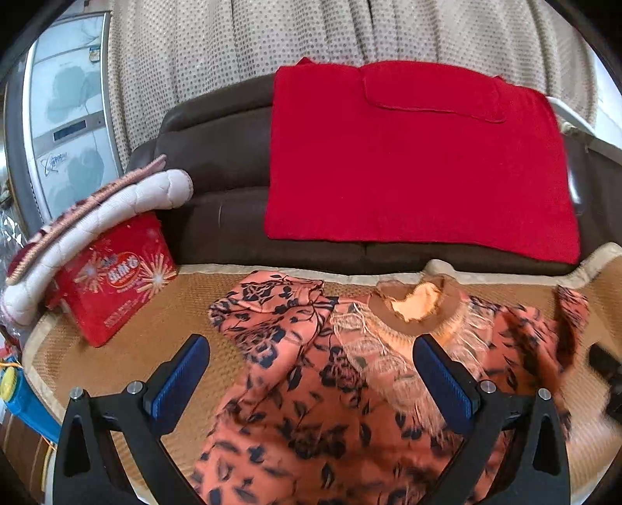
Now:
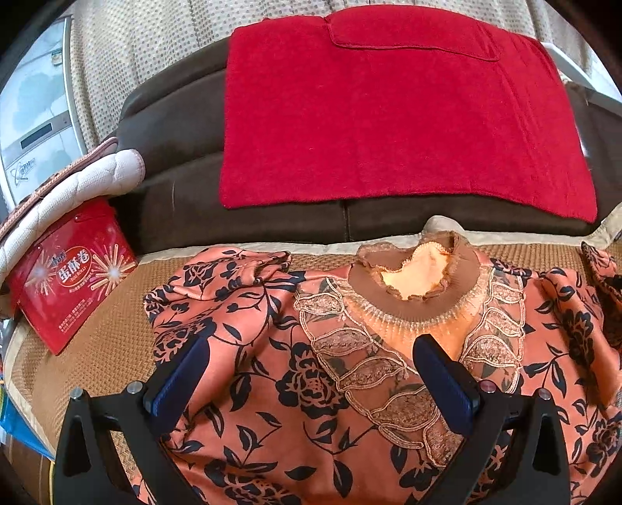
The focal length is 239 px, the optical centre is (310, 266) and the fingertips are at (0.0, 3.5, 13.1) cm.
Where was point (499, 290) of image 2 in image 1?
[473, 318]
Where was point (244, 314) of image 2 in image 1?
[302, 324]
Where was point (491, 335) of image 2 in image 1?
[462, 347]
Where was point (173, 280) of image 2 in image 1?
[232, 294]
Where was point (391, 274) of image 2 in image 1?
[398, 303]
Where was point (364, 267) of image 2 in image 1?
[380, 296]
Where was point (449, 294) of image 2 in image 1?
[436, 319]
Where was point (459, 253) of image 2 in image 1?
[446, 291]
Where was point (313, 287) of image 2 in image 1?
[344, 308]
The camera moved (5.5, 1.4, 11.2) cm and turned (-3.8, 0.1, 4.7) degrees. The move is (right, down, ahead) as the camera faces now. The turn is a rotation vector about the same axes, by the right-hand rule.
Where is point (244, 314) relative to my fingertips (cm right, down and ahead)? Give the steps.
Match in image 1: (302, 324)
Lens distortion: small
Without the rotation = (302, 324) rotated by (3.8, -0.1, -4.7) degrees = (306, 308)
Shift in x = 306 − 244 = 62 px
Pixels from centre = 306 − 310 = -4 px
Depth = (focal length × move right − pixels from centre × move ahead) ÷ shift = (239 × 5.5 − (-4) × 11.2) ÷ 62 = (1314.5 − (-44.8)) ÷ 62 = 1359.3 ÷ 62 = 21.9 cm
Right of the camera ≈ -6.3 cm
Down from the camera ≈ 4.5 cm
Offset = (right, down, depth) − fingertips = (-6.3, 4.5, 21.9) − (0.0, 3.5, 13.1) = (-6.3, 1.0, 8.8) cm
Is that point where the fingertips would close? no
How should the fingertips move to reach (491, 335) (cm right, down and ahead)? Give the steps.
Match in image 1: (462, 347)
Lens distortion: too large to triangulate
Depth ≈ 16.9 cm
Right of the camera ≈ 16.9 cm
Down from the camera ≈ 6.4 cm
Offset = (right, down, depth) − fingertips = (16.9, 6.4, 16.9) − (0.0, 3.5, 13.1) = (16.9, 2.9, 3.8) cm
Is that point where the fingertips would close? no
